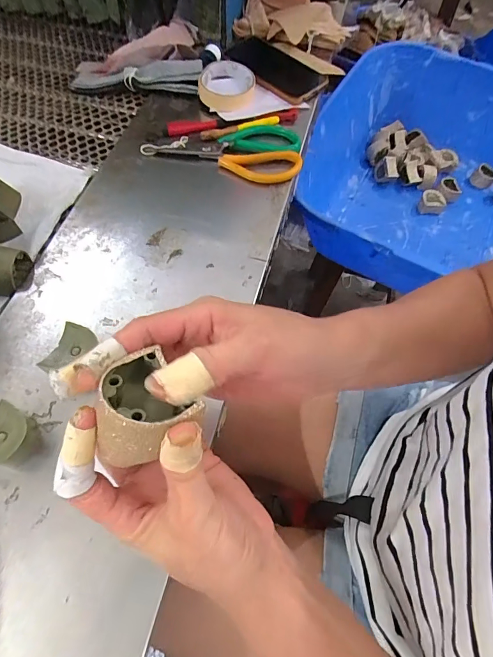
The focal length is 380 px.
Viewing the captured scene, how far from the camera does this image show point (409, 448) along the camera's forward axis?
12.76 inches

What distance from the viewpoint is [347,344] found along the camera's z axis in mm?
228

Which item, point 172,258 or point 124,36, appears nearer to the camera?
point 172,258

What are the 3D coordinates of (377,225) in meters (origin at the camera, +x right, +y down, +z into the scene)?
(0.275, -0.217, 0.792)

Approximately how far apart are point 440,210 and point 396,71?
318mm

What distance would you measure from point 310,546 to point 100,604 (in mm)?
225

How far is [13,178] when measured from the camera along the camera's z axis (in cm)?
48.6

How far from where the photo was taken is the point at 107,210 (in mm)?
432

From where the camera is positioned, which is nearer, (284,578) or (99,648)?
(284,578)

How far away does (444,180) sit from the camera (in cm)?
82.7

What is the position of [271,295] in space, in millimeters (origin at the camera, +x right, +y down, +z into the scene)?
(82, -108, 1226)

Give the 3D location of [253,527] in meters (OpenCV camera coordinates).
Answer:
(0.004, 0.108, 0.205)

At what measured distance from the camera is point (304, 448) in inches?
16.76

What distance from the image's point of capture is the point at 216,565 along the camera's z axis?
0.18 meters

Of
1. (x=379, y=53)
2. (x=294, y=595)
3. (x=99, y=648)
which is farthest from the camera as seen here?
(x=379, y=53)

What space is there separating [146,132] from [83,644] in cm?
53.9

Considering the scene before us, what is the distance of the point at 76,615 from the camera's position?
0.843 feet

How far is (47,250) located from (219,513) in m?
0.35

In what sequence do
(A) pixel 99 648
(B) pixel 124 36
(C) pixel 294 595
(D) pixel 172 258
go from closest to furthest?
1. (C) pixel 294 595
2. (A) pixel 99 648
3. (D) pixel 172 258
4. (B) pixel 124 36

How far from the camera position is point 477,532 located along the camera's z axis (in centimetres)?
18.1

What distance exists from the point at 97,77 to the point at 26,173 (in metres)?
0.20

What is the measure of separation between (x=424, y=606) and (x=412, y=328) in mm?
175

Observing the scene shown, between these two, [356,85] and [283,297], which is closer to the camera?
[356,85]
